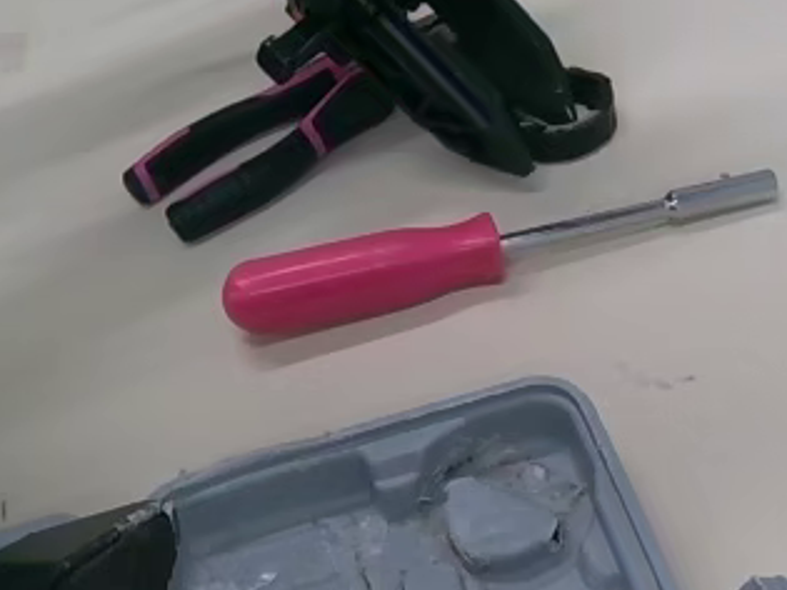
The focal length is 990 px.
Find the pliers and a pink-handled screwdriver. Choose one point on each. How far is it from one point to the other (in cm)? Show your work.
Pliers: at (336, 101), depth ≈ 36.0 cm
Pink-handled screwdriver: at (313, 288), depth ≈ 30.2 cm
Offset in the image plane ≈ 7.7 cm
Depth offset = 36.0 − 30.2 = 5.8 cm
Straight-line distance = √(offset in the image plane² + depth offset²) = √(7.7² + 5.8²) = 9.6 cm
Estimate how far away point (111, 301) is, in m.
0.350
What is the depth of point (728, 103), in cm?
35.7
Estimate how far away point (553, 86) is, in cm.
33.7
